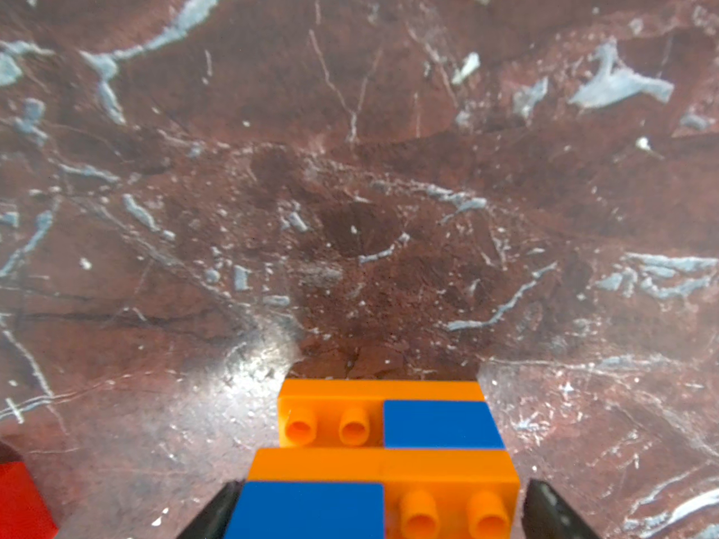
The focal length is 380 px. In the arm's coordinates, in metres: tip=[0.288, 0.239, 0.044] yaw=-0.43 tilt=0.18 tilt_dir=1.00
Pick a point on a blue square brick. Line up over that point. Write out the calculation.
Blue square brick: pixel (301, 527)
Where the gripper would land: (386, 500)
Offset right in the image ≈ -0.017 m
Offset up in the image ≈ 0.011 m, ignoring height (the point only appears below the landing spot because of the viewpoint)
Image right, in the arm's axes = (cos(yaw), sin(yaw)) = (cos(-0.43), sin(-0.43)) = (0.909, -0.417)
Image up, in the arm's axes = (-sin(yaw), cos(yaw)) = (0.417, 0.909)
Move = offset right × image right + offset up × image up = -0.017 × (0.909, -0.417) + 0.011 × (0.417, 0.909) = (-0.011, 0.017) m
Goal = tip + move = (0.288, 0.239) + (-0.011, 0.017) = (0.277, 0.256) m
Distance to move = √((-0.011)² + 0.017²) = 0.02025 m
Already lined up (within 0.02 m)? 0.02025 ≥ 0.02, so no
